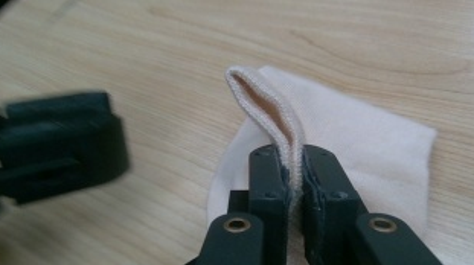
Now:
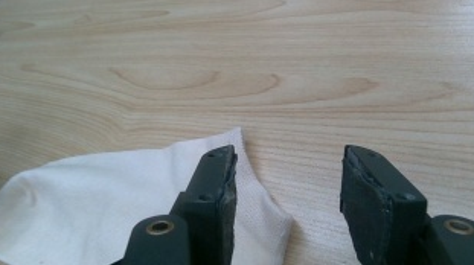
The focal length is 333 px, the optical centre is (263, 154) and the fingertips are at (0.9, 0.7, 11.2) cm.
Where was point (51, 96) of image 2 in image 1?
[205, 52]
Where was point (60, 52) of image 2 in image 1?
[204, 0]
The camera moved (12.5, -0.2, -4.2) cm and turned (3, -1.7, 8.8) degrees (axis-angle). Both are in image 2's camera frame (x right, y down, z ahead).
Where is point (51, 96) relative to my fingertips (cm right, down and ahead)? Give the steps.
Same point in image 1: (205, 52)
Lens distortion: small
Corrected for the turn = (205, 52) rotated by (-3, 1.7, -8.8) degrees = (203, 80)
Shift in x = 203 − 51 = 152 px
Pixels from centre = 203 − 263 = -60 px
Depth = (focal length × move right − pixels from centre × move ahead) / shift = (333 × 12.5 − (-60) × (-4.2)) / 152 = (4162.5 − 252) / 152 = 3910.5 / 152 = 25.7 cm
Right of the camera ≈ -16.5 cm
Down from the camera ≈ -4.6 cm
From the fingertips = (right, down, depth) − fingertips = (-16.5, -4.6, 25.7) − (0.9, 0.7, 11.2) = (-17.4, -5.3, 14.5) cm
Between the fingers? no
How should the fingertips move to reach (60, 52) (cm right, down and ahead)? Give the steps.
Same point in image 1: (204, 0)
Lens distortion: small
Corrected for the turn = (204, 0) rotated by (-3, 1.7, -8.8) degrees = (194, 31)
Shift in x = 194 − 60 = 134 px
Pixels from centre = 194 − 263 = -69 px
Depth = (focal length × move right − pixels from centre × move ahead) / shift = (333 × 12.5 − (-69) × (-4.2)) / 134 = (4162.5 − 289.8) / 134 = 3872.7 / 134 = 28.9 cm
Right of the camera ≈ -17.8 cm
Down from the camera ≈ -9.0 cm
From the fingertips = (right, down, depth) − fingertips = (-17.8, -9.0, 28.9) − (0.9, 0.7, 11.2) = (-18.7, -9.7, 17.7) cm
Between the fingers? no
